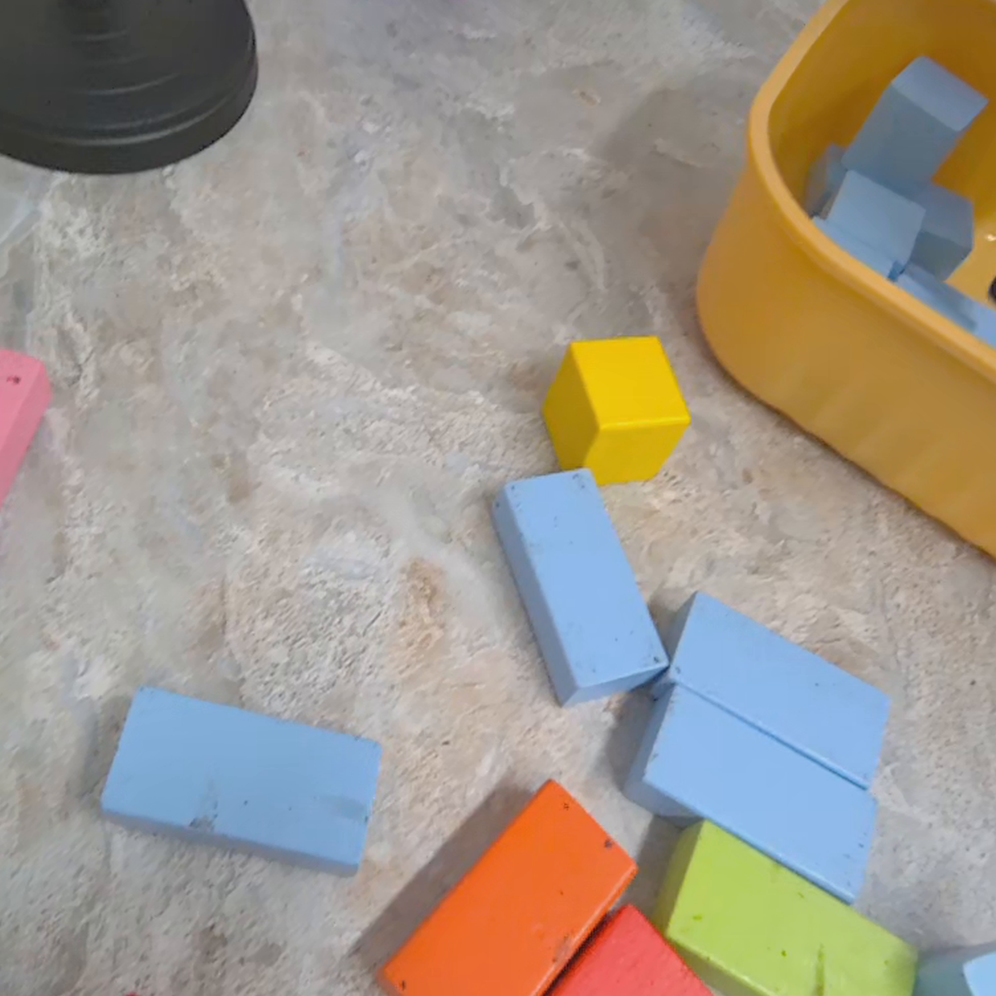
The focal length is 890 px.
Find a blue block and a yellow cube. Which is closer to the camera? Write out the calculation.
Blue block: at (217, 774), depth: about 19.8 cm
Yellow cube: at (615, 409), depth: about 24.3 cm
Depths: 19.8 < 24.3
Closer: blue block
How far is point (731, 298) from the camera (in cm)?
26.8
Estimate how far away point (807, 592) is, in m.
0.263
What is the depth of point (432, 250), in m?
0.293
